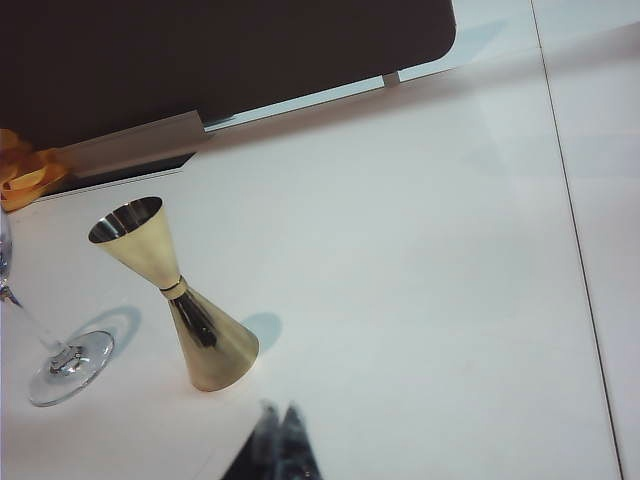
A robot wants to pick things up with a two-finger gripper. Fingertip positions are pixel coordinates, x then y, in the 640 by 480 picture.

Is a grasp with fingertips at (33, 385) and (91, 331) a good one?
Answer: Yes

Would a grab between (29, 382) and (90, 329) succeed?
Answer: Yes

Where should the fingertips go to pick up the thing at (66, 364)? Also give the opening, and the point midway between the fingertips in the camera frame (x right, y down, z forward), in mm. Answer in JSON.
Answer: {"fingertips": [[33, 380], [76, 338]], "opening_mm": 45, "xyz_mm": [-230, 103, 389]}

